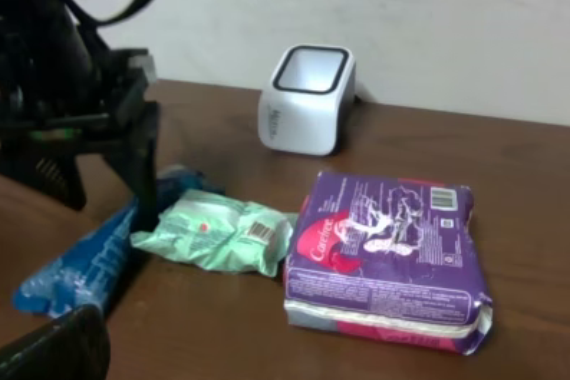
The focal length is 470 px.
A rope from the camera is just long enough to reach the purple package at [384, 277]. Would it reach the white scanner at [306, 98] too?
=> No.
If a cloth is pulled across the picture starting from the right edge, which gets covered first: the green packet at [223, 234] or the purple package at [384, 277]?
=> The purple package.
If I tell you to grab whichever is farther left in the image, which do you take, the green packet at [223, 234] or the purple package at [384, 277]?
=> The green packet.
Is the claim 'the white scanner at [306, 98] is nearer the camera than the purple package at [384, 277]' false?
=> Yes.
